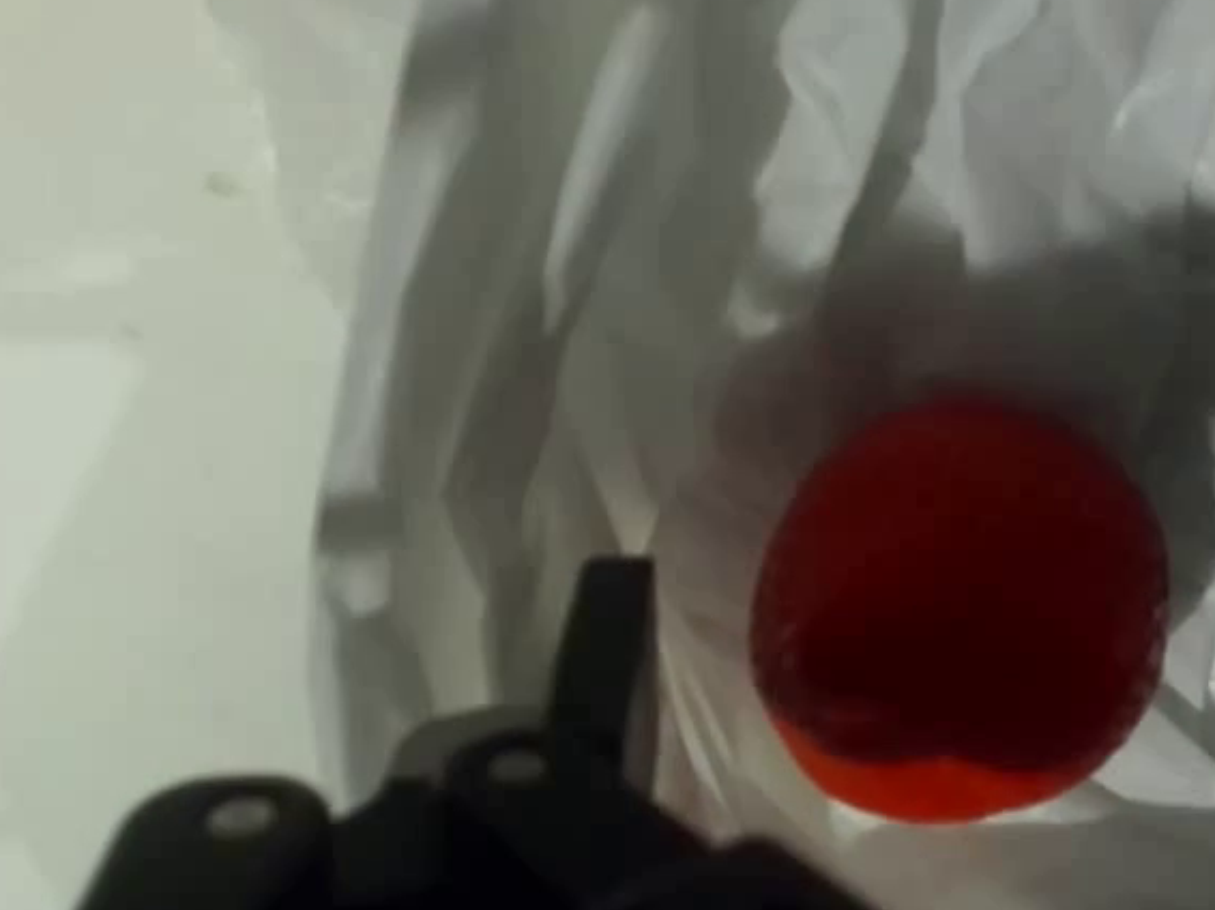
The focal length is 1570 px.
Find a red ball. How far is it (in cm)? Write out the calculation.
Position in the image: (958, 602)
Endpoints: (959, 398), (959, 818)
Size in pixels = 818 - 398 = 420 px
Real size ≈ 4.2 cm
Distance = focal length · real size / size in pixels = 1570 · 4.2 / 420 = 15.7 cm
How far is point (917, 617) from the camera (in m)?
0.149
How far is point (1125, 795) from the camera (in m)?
0.185
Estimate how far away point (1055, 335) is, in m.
0.165
